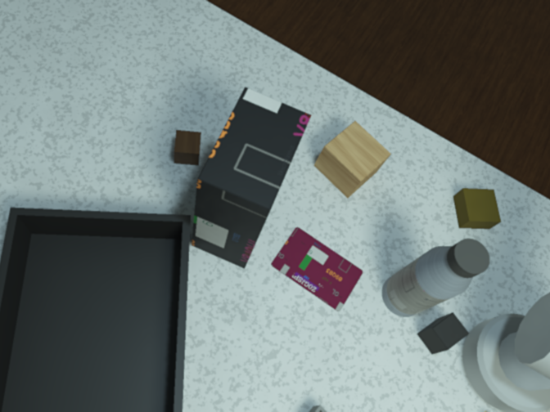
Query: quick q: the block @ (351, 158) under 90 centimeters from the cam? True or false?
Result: True.
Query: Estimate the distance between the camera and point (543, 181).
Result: About 172.1 centimeters.
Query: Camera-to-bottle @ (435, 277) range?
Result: About 44.9 centimeters.
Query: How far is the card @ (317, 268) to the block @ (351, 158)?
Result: About 12.2 centimeters.
